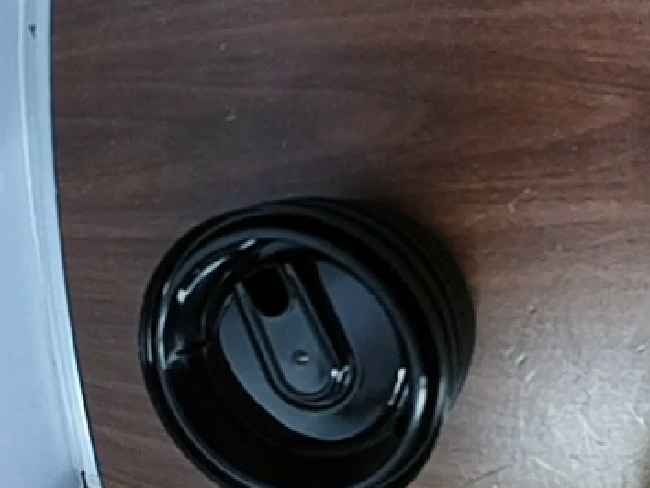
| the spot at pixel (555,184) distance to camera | 20 cm. |
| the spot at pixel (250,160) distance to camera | 24 cm. |
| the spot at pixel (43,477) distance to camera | 34 cm. |
